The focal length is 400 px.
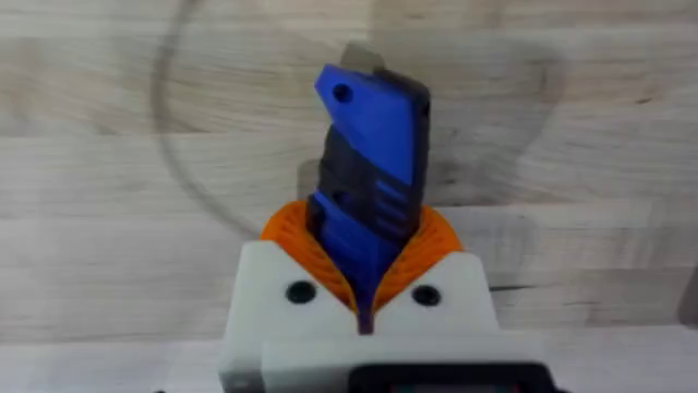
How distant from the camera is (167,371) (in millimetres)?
267

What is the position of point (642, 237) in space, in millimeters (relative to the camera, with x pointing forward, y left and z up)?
(239, -173, -28)

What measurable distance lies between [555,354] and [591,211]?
109 millimetres

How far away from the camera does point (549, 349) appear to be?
10.73 inches

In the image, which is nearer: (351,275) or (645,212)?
(351,275)

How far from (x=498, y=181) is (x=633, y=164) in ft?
0.244

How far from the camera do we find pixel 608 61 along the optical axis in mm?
196

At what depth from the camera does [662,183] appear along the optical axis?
0.225 meters

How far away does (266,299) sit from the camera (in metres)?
0.132

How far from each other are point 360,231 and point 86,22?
0.156 metres

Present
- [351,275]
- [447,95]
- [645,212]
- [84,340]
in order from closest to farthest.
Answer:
1. [351,275]
2. [447,95]
3. [645,212]
4. [84,340]

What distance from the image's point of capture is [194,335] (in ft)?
0.839

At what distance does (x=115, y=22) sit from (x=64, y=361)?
8.65 inches

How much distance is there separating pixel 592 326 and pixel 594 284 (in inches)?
1.38

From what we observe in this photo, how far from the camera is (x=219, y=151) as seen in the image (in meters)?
0.208

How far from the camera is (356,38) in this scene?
18.7 centimetres

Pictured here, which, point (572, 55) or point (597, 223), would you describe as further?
point (597, 223)

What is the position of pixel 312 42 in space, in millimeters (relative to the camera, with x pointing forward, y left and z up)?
(188, 19, 70)

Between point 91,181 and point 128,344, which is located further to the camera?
point 128,344

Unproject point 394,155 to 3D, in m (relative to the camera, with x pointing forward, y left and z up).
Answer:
(0.168, -0.017, 0.015)

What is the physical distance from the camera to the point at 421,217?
179 mm

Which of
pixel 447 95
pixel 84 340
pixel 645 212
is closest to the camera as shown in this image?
pixel 447 95

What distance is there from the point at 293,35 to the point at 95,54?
0.093 metres
